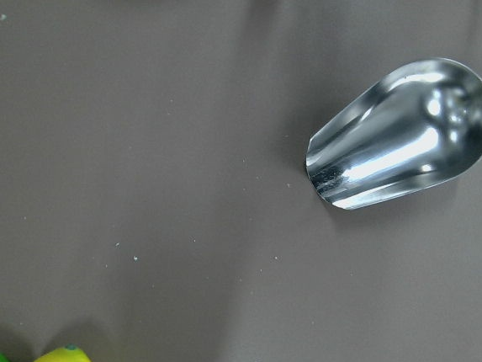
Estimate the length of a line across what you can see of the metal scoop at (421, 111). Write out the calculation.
True span ≈ 10.3 cm
Endpoints: (407, 64), (443, 182)
Span in pixels = √((443 - 407)² + (182 - 64)²) = 123 px
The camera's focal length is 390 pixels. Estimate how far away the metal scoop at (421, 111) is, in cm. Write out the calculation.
Depth = focal length × true span / span in pixels = 390 × 10.3 / 123 = 32.7 cm
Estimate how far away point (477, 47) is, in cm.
34.7
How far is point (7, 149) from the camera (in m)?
0.335
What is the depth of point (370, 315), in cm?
32.7
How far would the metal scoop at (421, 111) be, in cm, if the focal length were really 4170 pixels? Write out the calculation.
Depth = focal length × true span / span in pixels = 4170 × 10.3 / 123 = 349.2 cm
